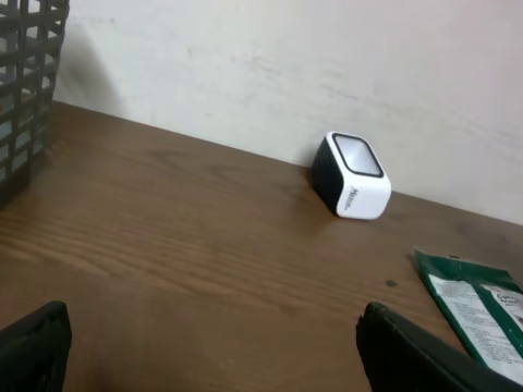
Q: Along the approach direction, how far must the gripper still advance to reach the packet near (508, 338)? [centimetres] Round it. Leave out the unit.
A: 19
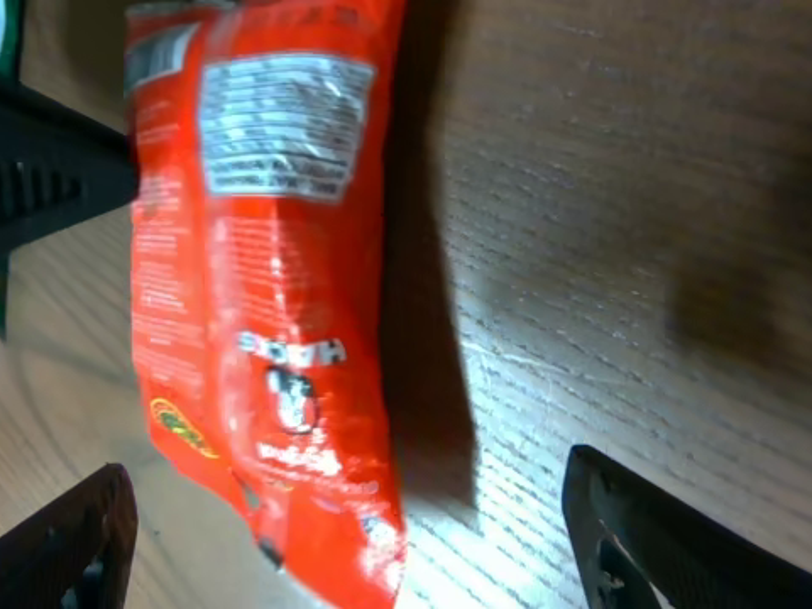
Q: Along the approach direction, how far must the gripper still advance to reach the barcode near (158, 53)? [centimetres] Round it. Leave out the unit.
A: 9
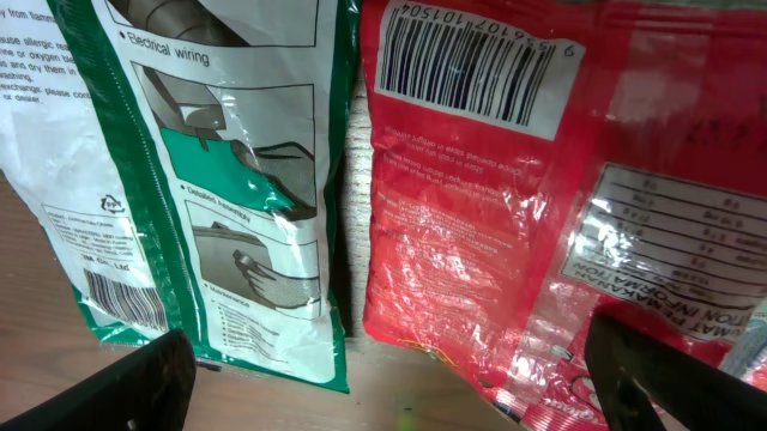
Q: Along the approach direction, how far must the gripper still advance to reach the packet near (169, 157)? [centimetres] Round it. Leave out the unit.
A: 4
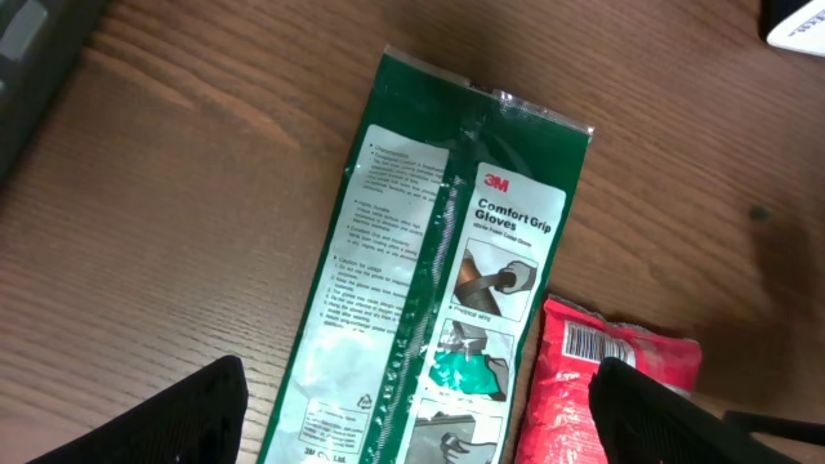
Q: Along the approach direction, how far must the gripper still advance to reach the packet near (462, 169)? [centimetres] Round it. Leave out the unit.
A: 17
